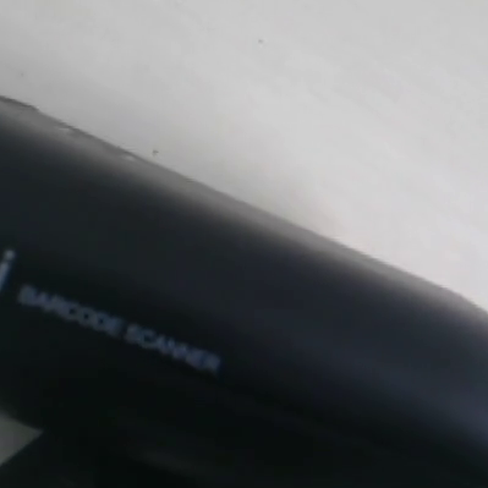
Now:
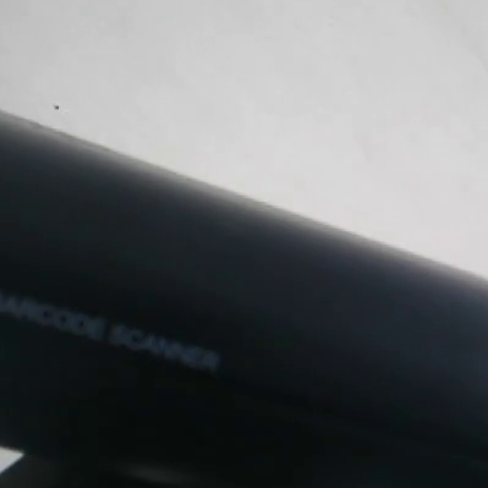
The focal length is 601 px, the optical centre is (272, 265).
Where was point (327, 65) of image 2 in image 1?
out of view
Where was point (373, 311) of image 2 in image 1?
moved
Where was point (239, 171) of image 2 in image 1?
[476, 27]
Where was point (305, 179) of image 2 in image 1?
out of view
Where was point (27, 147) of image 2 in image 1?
moved
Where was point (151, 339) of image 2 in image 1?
moved
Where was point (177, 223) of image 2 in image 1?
moved
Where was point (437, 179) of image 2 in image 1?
out of view
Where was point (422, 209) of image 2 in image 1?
out of view
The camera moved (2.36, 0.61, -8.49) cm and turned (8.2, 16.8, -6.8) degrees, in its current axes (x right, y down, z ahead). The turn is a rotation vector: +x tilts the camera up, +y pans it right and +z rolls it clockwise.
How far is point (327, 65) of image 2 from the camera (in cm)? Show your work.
Same point in image 1: out of view, so can't triangulate
Depth ≈ 28.5 cm
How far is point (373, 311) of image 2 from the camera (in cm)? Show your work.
Same point in image 1: it moved, so can't triangulate
Depth ≈ 6.7 cm
